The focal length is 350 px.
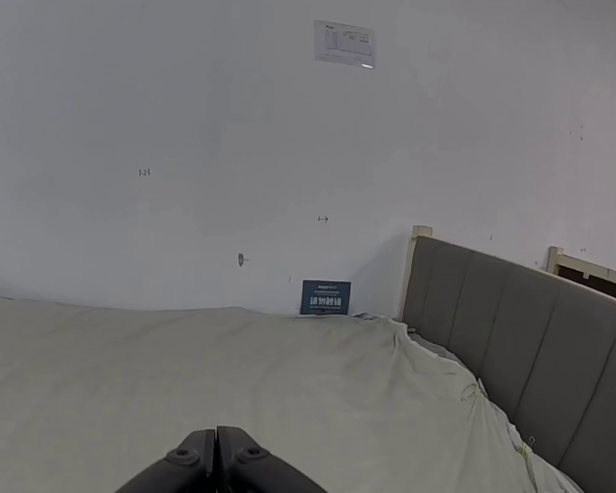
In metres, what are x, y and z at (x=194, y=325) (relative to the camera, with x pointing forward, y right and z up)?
(0.968, -0.330, -0.231)

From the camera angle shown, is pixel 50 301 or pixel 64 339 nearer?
pixel 64 339

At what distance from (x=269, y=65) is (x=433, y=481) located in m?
1.212

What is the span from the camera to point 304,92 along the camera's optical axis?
1.141 m

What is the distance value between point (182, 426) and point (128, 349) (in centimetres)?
33.1

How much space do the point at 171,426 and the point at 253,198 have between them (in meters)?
0.802

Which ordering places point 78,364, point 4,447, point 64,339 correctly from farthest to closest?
point 64,339
point 78,364
point 4,447

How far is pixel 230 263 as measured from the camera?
3.828 ft

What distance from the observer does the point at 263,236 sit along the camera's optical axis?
1180 mm

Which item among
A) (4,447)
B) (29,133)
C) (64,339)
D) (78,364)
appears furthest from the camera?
(29,133)

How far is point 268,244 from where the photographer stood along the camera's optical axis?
118.7 centimetres

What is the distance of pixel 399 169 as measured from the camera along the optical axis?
1252 mm

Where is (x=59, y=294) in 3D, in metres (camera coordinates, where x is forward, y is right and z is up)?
(1.039, -0.896, -0.164)

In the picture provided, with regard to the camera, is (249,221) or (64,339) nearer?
(64,339)

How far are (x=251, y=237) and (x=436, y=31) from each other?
1.112m

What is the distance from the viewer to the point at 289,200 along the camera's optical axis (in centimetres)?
118.2

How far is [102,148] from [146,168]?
17.7 cm

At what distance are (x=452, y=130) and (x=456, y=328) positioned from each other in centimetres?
78.6

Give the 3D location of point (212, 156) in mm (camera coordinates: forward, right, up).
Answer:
(1105, -306, 304)

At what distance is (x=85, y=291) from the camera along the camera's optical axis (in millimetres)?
1060

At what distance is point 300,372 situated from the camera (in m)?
0.761

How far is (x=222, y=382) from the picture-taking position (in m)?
0.677

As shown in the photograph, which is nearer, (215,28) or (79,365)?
(79,365)
